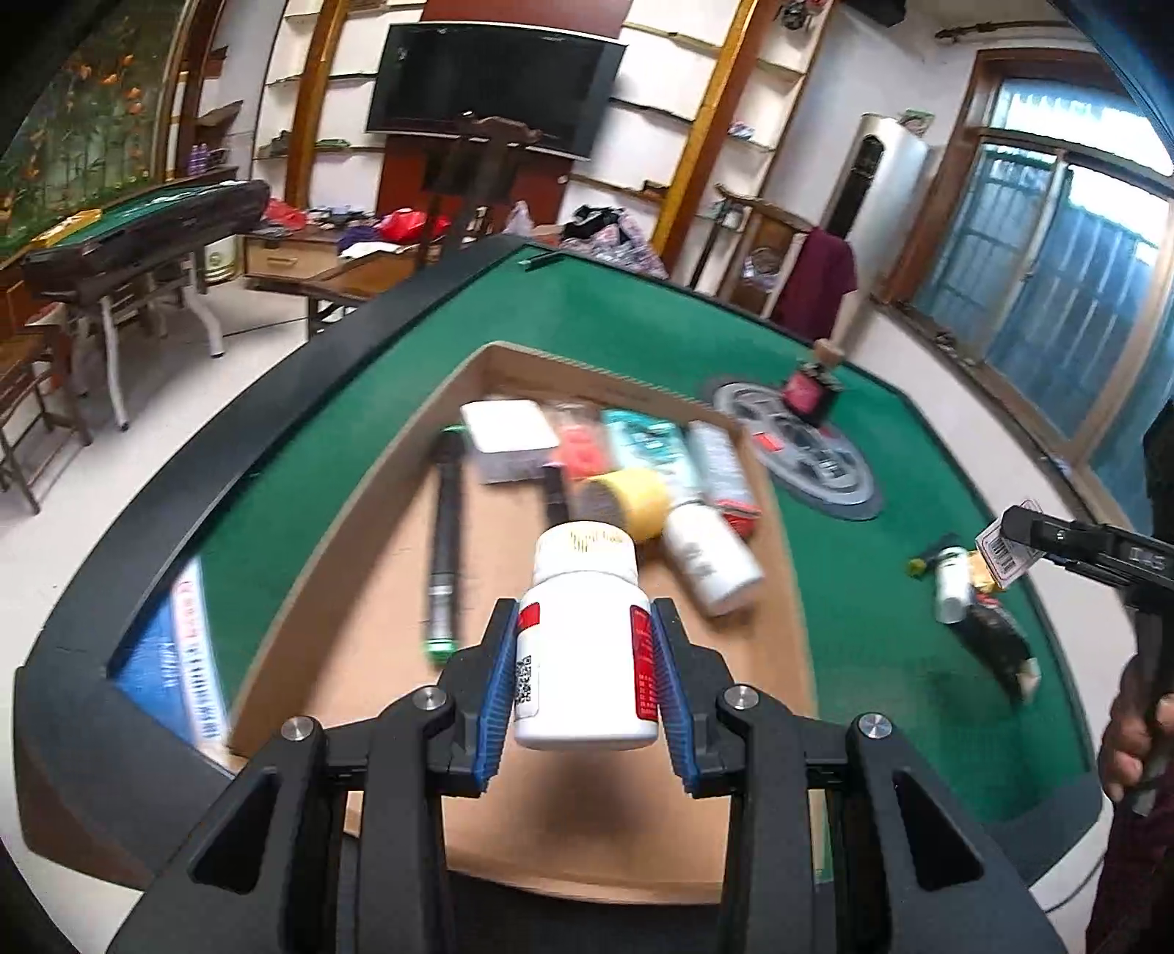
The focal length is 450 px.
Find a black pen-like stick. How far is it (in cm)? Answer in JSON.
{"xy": [445, 542], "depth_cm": 20.4}
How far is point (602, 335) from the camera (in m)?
0.47
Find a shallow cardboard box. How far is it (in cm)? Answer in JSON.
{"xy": [352, 572], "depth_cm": 17.6}
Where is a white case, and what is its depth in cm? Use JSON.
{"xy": [508, 434], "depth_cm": 25.1}
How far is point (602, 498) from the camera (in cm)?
22.3
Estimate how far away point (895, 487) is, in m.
0.43
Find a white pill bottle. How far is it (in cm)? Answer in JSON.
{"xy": [584, 639], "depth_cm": 9.7}
